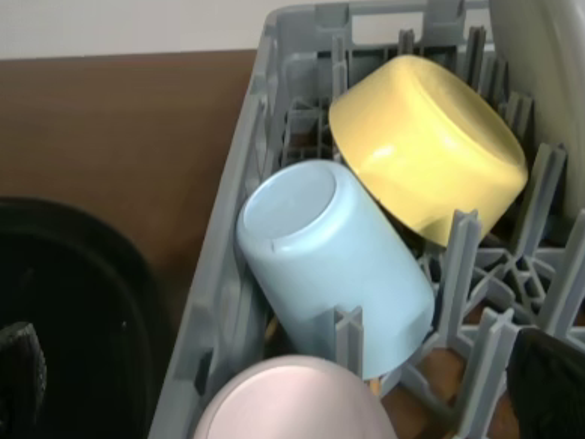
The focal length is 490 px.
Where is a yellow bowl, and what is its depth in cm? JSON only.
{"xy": [429, 145], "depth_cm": 23.8}
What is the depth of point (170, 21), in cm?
61.7
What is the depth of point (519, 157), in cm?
26.5
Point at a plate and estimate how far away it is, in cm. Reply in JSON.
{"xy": [563, 8], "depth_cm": 20.0}
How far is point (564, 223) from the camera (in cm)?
27.5
